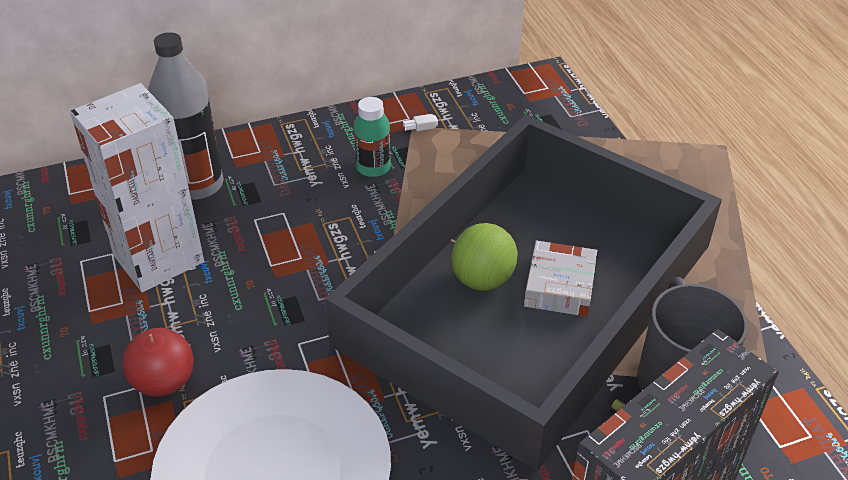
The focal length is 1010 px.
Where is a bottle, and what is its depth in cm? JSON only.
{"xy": [372, 138], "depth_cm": 123.0}
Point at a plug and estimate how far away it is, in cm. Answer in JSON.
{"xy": [421, 123], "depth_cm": 132.9}
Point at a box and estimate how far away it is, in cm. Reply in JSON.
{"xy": [139, 184], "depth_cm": 104.0}
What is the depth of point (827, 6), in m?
3.033
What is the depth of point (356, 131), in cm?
123.4
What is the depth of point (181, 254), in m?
1.135
